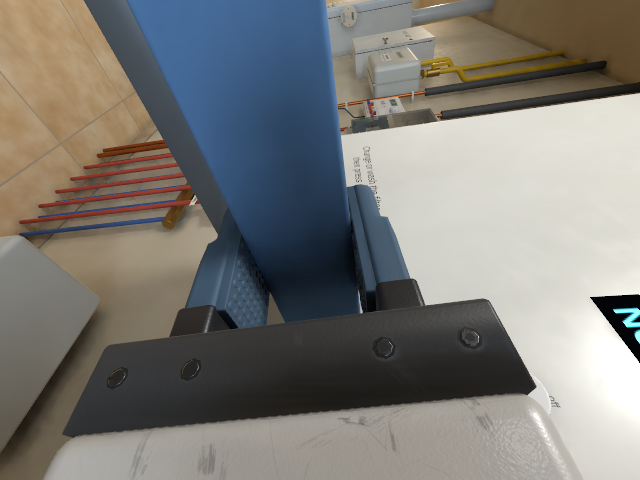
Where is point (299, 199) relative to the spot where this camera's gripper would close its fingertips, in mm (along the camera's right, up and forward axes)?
(0, 7, -39)

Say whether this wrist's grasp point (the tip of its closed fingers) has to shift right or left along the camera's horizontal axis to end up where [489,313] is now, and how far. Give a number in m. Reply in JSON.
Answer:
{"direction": "right", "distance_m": 0.044}

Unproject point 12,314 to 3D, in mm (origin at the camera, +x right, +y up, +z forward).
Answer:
(-577, -140, 531)

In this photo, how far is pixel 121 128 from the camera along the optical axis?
1541 millimetres

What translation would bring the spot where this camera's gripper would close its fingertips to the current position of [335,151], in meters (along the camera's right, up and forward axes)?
(0.011, 0.019, -0.050)

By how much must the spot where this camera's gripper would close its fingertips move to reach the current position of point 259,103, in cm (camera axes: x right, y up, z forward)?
(-0.8, 2.8, -6.0)

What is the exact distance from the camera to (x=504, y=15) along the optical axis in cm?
197.5

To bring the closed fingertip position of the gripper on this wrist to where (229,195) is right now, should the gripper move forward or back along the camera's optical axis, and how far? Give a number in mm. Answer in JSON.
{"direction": "back", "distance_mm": 41}

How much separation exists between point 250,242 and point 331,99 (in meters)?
0.057

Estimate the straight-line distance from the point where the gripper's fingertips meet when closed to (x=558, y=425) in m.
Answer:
0.201

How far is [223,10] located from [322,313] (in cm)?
12.0

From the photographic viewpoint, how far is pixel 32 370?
55.5 cm

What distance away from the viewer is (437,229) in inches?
12.07

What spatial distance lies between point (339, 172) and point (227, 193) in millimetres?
36

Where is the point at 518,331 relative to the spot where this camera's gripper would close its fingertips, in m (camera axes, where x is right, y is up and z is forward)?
(0.160, -0.077, 0.087)

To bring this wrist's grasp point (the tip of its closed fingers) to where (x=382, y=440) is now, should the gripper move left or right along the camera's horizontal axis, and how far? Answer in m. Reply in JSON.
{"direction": "right", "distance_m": 0.018}

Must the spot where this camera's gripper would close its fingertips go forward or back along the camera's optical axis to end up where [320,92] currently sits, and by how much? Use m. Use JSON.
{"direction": "back", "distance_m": 0.061}

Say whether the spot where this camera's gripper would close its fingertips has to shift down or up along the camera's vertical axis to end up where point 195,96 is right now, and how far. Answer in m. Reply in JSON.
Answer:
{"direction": "up", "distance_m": 0.029}

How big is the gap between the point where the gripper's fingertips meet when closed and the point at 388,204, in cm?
23.9

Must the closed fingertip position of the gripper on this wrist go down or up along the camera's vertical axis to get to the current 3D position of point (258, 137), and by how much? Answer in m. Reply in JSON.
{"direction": "up", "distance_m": 0.022}
